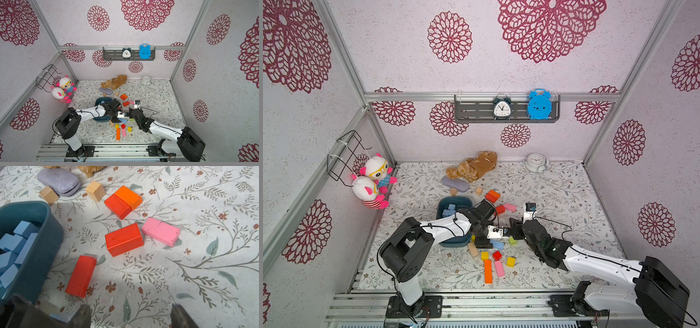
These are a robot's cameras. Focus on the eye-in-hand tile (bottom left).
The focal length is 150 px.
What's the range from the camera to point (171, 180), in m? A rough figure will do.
About 0.32 meters.

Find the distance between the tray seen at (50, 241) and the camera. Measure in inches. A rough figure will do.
About 11 inches.

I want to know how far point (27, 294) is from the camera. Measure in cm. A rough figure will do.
About 24 centimeters.

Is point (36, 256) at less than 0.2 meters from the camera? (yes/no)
No.

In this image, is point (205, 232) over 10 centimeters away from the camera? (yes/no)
Yes.

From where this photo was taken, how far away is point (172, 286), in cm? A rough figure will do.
About 23 centimeters.

